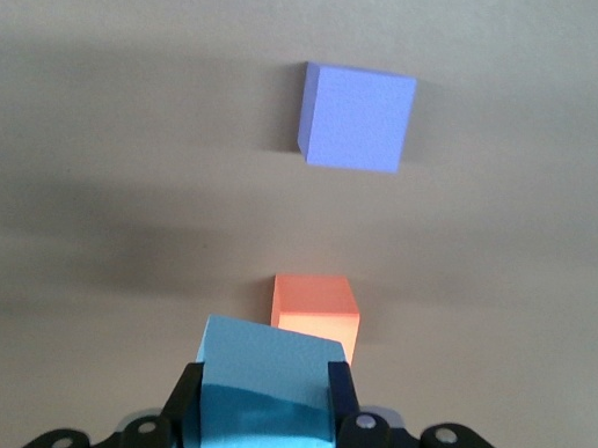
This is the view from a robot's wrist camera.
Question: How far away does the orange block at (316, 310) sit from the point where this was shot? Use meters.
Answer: approximately 0.339 m

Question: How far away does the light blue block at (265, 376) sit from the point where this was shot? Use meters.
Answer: approximately 0.147 m

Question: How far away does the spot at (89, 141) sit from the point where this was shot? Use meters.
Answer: approximately 0.320 m

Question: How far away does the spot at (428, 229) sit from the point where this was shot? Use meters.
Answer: approximately 0.376 m

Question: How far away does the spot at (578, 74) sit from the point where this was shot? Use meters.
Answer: approximately 0.334 m

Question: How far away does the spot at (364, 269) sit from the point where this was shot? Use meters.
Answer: approximately 0.387 m

